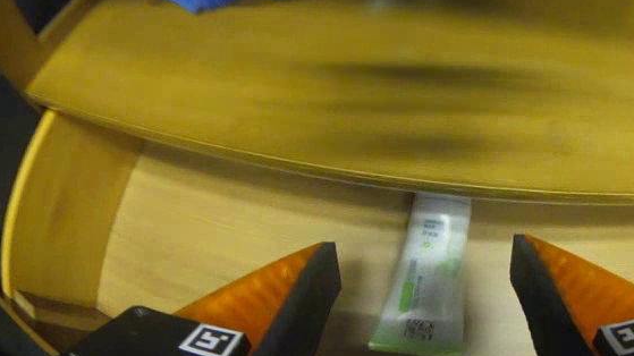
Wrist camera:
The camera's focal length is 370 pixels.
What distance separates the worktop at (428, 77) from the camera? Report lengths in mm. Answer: 151
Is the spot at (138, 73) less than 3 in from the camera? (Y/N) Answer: N
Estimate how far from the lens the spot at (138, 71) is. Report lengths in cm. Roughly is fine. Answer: 19
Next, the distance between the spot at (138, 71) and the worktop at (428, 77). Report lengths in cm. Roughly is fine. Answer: 16
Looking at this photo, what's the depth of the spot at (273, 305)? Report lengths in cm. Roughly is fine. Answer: 11
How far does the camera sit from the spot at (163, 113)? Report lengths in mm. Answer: 170
